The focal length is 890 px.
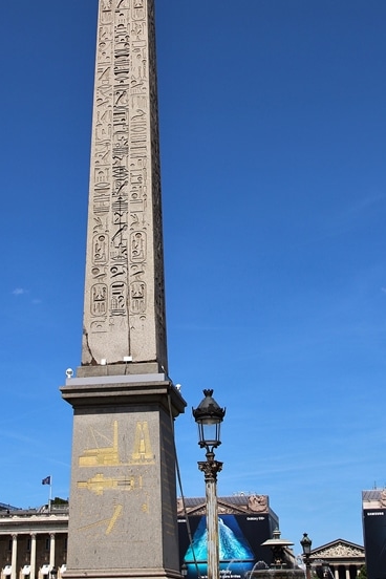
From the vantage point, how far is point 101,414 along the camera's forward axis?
1625 cm

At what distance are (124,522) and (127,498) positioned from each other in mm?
404

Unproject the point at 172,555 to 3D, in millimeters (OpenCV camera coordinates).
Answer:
(-376, 4810, 16319)

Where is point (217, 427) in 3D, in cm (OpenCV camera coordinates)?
(25, 141, 917)

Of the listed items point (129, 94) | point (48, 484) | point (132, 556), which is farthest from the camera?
point (48, 484)

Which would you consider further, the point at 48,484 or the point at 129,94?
the point at 48,484

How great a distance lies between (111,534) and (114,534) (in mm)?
55

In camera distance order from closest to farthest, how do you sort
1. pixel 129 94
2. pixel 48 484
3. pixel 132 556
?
pixel 132 556
pixel 129 94
pixel 48 484

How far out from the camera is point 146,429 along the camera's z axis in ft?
52.6

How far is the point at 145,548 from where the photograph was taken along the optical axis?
15335mm

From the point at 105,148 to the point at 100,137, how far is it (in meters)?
0.29

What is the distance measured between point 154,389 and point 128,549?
2749mm

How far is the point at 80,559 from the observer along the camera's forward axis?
50.9 ft

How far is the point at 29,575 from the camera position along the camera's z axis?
80.7 m

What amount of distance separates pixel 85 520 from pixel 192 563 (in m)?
67.4

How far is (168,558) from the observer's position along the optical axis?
15.8 metres

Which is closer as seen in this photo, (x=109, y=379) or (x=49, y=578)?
(x=109, y=379)

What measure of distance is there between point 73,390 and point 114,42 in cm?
756

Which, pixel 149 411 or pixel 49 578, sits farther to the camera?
pixel 49 578

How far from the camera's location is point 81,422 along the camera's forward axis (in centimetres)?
1628

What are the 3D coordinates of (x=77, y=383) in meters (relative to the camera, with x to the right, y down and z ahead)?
(-2.12, 1.71, 16.27)

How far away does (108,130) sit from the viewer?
17986mm

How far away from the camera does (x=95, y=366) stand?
16.5 m
